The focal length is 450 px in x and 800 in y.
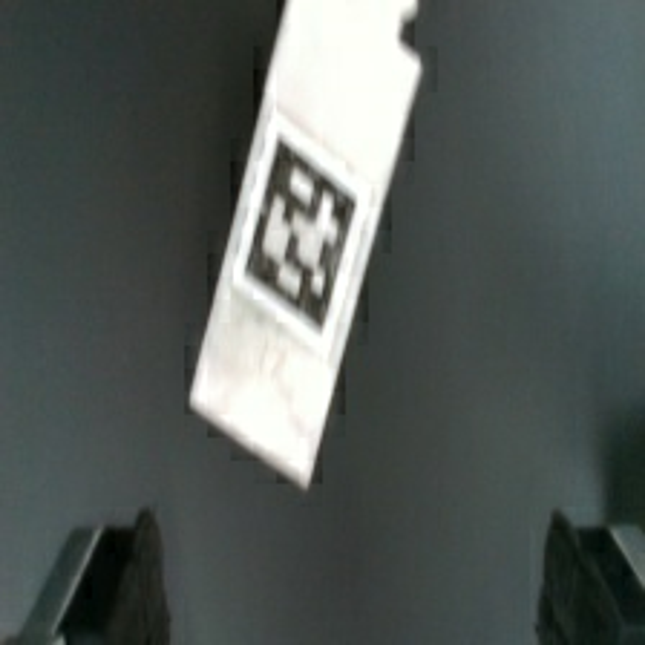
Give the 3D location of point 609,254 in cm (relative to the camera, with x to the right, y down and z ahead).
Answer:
(8.5, -1.1, 13.8)

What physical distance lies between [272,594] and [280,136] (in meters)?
0.084

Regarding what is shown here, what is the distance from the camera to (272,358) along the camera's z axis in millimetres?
108

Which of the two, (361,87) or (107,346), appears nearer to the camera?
(361,87)

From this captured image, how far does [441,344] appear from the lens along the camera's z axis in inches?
5.50

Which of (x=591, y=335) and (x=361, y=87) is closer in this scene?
(x=361, y=87)

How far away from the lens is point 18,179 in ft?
0.433

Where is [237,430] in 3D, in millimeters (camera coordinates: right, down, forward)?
(-22, 15, 109)

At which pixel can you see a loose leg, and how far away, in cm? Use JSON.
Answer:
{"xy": [303, 246], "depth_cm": 10.7}

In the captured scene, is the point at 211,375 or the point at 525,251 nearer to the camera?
the point at 211,375

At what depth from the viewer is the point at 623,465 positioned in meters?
0.145

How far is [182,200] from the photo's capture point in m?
0.134

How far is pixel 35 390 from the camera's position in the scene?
0.450ft

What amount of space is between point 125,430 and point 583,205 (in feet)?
0.471

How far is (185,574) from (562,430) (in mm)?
121

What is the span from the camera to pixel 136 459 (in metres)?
0.140

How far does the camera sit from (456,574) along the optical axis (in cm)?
14.7
